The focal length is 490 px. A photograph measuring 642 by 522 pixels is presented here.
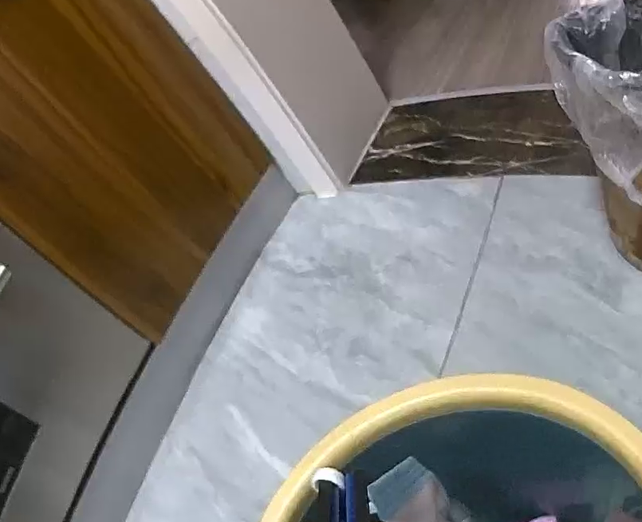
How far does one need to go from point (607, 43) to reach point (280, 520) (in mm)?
561

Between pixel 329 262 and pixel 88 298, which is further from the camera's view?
pixel 329 262

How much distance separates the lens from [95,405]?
2.184ft

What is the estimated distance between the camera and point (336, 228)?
89.2 centimetres

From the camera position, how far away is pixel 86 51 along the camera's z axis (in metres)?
0.65

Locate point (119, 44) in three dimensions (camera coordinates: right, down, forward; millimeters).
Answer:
(-319, -364, 693)

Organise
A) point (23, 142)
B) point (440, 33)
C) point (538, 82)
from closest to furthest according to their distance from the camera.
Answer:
point (23, 142) → point (538, 82) → point (440, 33)

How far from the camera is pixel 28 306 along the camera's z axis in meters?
0.59

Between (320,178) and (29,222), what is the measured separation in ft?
1.79

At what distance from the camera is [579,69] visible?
0.38 meters

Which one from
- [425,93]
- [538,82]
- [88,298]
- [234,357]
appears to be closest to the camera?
[88,298]

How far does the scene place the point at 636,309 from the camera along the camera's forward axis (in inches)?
19.98

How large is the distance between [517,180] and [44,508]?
89.3 cm

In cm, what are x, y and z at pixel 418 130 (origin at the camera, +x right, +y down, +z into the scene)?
(19.5, -27.6, 98.6)

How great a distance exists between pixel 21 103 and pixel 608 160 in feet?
2.36

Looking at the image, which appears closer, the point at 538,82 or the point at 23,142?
the point at 23,142

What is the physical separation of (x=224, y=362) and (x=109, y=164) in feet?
1.24

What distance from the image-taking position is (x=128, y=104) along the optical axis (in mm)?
714

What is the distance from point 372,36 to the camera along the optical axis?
1.51m

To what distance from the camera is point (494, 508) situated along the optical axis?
347 mm

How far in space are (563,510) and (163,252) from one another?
676 mm

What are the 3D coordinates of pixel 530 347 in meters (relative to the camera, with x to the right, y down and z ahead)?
(0.253, 0.097, 0.549)
